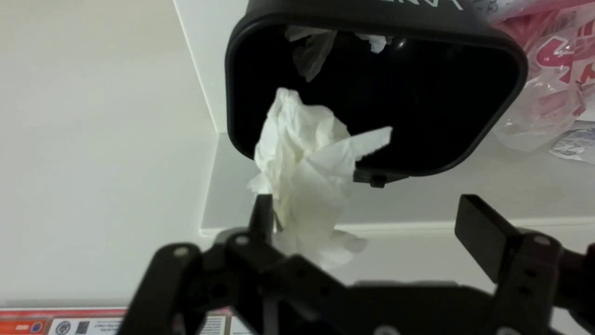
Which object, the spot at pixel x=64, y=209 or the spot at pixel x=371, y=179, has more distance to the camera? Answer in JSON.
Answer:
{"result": "spot at pixel x=64, y=209"}
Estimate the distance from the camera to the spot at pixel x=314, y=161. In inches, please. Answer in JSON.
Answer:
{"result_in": 6.4}
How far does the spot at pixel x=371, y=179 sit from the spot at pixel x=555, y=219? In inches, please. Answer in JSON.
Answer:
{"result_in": 11.4}
